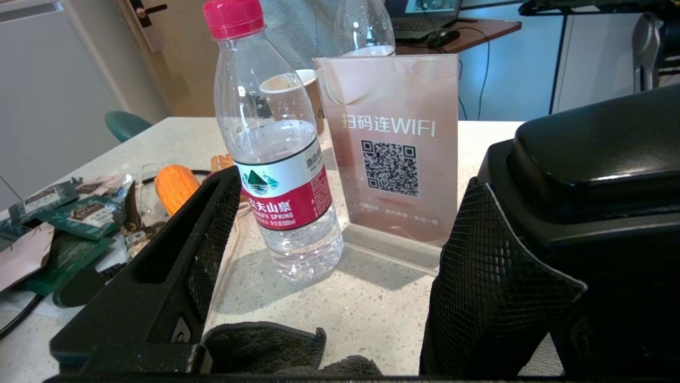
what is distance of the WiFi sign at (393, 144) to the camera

Roughly 24.7 cm from the viewpoint.

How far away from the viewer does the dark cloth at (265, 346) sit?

Roughly 23.5 cm.

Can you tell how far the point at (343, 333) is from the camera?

Approximately 24.7 cm.

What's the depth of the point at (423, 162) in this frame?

Looks like 24.2 cm.

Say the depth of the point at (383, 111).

Somewhere near 23.7 cm.

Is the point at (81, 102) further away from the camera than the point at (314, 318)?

yes

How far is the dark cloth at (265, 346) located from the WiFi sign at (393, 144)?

16.7 cm

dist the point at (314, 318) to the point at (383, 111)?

It's about 16.1 cm.

